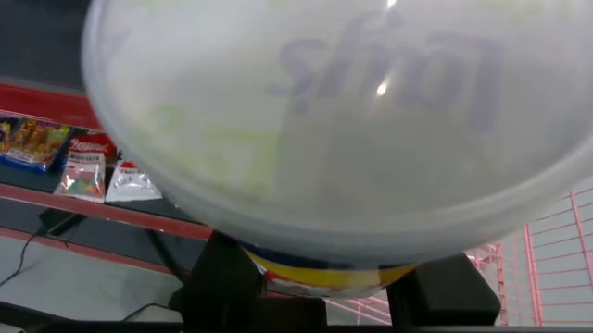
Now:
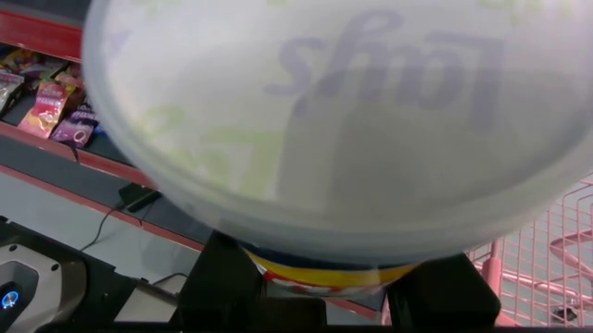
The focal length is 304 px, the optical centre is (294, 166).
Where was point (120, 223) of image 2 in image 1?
[47, 249]
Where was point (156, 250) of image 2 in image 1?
[86, 271]
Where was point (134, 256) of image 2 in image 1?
[63, 280]
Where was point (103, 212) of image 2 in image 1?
[21, 239]
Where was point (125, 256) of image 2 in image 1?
[53, 282]
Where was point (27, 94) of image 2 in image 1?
out of view
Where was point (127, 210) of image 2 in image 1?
[50, 234]
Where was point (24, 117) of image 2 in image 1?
out of view
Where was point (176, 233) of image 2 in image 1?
[105, 251]
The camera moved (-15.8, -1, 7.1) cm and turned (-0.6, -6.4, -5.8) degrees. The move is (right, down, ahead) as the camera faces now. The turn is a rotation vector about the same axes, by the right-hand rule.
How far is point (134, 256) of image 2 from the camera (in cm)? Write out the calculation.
In image 1: (63, 280)
Lens distortion: small
Without the rotation = (63, 280) rotated by (0.6, 6.4, 5.8) degrees = (104, 248)
Parallax in x = 104 - 134 = -30 px
Pixels from centre = 104 - 294 = -190 px
Depth = (focal length * move right - pixels from centre * move ahead) / parallax = (304 * (-15.8) - (-190) * 7.1) / (-30) = (-4803.2 - (-1349)) / (-30) = -3454.2 / (-30) = 115.1 cm
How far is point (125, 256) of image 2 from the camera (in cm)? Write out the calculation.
In image 1: (53, 282)
Lens distortion: small
Without the rotation = (53, 282) rotated by (0.6, 6.4, 5.8) degrees = (95, 248)
Parallax in x = 95 - 125 = -30 px
Pixels from centre = 95 - 294 = -199 px
Depth = (focal length * move right - pixels from centre * move ahead) / parallax = (304 * (-15.8) - (-199) * 7.1) / (-30) = (-4803.2 - (-1412.9)) / (-30) = -3390.3 / (-30) = 113.0 cm
